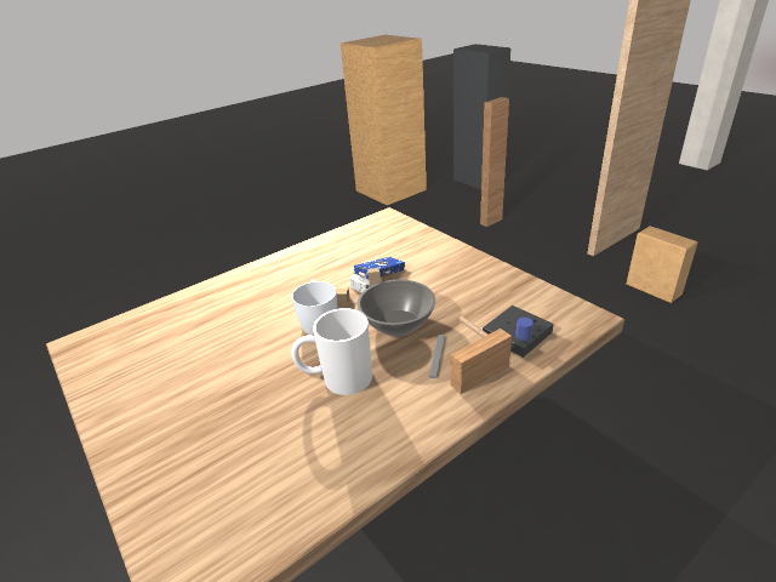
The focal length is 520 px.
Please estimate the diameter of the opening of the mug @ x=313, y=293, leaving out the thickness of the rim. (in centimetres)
7.0

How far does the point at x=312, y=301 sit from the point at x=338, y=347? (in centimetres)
22.5

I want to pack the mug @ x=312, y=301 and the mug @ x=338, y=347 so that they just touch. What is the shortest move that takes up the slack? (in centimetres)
7.4

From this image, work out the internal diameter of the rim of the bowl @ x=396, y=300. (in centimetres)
11.8

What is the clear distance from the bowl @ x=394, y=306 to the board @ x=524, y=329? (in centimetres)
8.2

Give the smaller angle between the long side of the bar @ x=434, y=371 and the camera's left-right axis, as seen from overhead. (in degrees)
77

